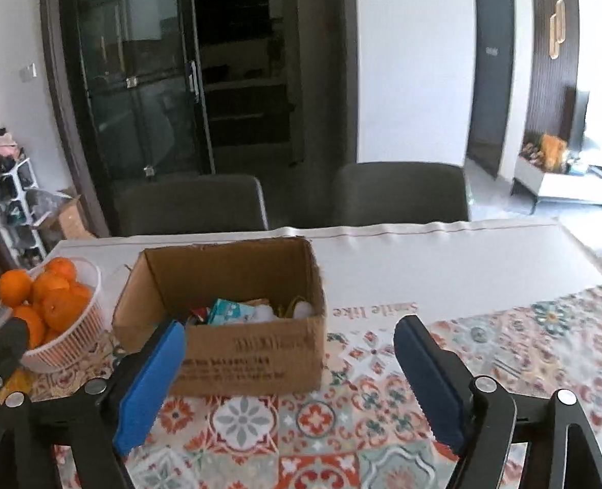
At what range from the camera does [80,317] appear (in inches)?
15.42

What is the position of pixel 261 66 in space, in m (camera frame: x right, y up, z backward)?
(-0.411, 1.918, -2.994)

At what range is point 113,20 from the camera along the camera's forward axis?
107.0 cm

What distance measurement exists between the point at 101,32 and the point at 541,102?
3236mm

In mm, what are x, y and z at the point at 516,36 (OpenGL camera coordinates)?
(1938, 1808, -1837)

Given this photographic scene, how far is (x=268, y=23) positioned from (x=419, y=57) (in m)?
2.315

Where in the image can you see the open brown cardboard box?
(228, 324)

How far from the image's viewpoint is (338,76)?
4.715ft

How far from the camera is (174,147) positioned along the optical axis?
4.954ft

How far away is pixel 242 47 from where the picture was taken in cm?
287.6

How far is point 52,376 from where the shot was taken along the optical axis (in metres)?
0.372

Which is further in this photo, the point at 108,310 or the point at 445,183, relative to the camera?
the point at 445,183

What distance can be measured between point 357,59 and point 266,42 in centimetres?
222.0

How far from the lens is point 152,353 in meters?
0.090

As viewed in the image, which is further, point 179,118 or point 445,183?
point 179,118

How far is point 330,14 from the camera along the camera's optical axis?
1.248 m

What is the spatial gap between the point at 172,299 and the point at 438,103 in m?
1.441

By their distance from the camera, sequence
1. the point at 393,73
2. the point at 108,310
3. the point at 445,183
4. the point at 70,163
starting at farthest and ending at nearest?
the point at 70,163
the point at 393,73
the point at 445,183
the point at 108,310
